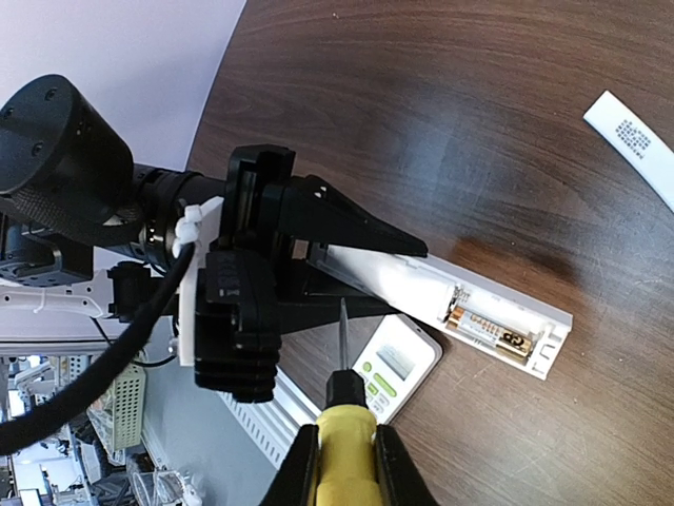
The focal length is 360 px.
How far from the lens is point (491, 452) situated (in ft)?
0.754

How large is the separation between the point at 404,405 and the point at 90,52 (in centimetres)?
67.9

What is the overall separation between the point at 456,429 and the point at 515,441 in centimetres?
5.0

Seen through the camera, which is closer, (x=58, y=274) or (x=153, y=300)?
(x=153, y=300)

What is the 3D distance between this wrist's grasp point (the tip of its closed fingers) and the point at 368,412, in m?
0.011

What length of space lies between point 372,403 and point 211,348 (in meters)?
0.231

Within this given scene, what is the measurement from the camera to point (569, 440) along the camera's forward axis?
0.631 feet

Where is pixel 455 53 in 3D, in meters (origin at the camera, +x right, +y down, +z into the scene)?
(0.099, -0.172, 0.269)

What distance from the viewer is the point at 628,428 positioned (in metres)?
0.165

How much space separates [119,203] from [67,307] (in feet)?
1.113

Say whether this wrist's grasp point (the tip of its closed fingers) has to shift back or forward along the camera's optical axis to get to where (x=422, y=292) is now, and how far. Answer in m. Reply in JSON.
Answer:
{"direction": "forward", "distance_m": 0.080}

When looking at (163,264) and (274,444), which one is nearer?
(163,264)

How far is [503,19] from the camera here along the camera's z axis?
238mm

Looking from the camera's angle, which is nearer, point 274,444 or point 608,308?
point 608,308

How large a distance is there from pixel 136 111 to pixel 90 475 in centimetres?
313.2

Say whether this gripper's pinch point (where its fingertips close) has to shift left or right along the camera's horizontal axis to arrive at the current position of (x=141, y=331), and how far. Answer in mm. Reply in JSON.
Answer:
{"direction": "left", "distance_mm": 47}

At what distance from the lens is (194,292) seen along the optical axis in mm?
100

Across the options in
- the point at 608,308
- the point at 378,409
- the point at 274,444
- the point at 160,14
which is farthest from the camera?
the point at 160,14

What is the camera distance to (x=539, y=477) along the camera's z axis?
0.201 meters

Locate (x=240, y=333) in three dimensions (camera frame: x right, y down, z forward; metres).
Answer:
(-0.026, 0.022, 0.089)

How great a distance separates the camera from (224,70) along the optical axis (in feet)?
1.778

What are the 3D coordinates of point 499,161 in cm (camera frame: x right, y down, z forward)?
(11.8, -6.6, 24.4)

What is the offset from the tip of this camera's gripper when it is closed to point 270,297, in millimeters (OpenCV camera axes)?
(-22, -41, 8)

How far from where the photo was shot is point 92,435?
254.5 centimetres

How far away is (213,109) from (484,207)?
1.608ft

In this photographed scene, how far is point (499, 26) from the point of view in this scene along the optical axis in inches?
9.50

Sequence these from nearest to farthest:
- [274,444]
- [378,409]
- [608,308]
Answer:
[608,308] → [378,409] → [274,444]
